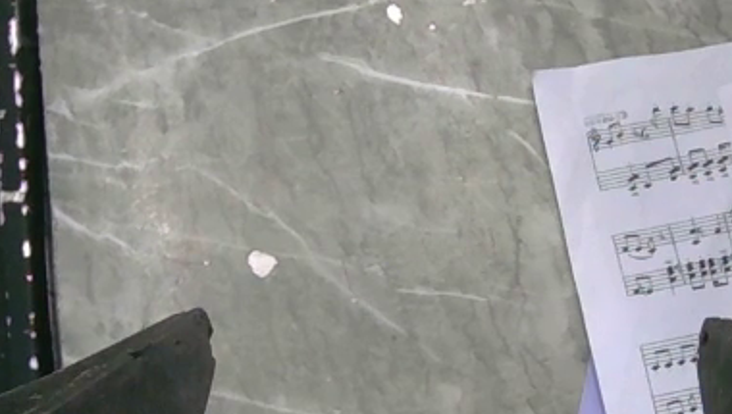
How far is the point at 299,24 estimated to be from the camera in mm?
326

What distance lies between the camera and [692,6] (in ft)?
1.02

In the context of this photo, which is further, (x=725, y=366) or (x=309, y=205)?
(x=309, y=205)

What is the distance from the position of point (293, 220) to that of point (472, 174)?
67 millimetres

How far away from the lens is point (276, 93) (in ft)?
1.05

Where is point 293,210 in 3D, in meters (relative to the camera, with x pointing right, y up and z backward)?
(-0.025, -0.002, -0.308)

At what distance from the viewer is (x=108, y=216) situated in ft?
1.03

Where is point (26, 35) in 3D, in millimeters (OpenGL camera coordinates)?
(-126, 64, -336)

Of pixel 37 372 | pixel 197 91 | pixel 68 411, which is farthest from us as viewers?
pixel 197 91

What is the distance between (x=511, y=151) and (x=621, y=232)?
0.05 meters

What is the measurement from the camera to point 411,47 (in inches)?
12.55

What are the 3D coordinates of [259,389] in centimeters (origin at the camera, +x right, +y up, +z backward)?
(-3.6, -6.3, -29.4)

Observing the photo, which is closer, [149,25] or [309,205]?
[309,205]

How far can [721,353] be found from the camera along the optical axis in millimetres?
128

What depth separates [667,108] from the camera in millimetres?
301

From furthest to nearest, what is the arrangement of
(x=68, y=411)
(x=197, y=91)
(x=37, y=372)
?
(x=197, y=91) > (x=37, y=372) > (x=68, y=411)

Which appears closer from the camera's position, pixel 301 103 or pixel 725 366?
pixel 725 366

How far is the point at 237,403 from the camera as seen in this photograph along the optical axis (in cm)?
29.3

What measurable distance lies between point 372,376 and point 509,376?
47 millimetres

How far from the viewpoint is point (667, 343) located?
277 mm

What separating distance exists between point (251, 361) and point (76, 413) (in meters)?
0.19

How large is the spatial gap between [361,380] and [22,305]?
0.401ft

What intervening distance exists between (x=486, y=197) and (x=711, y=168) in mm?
83
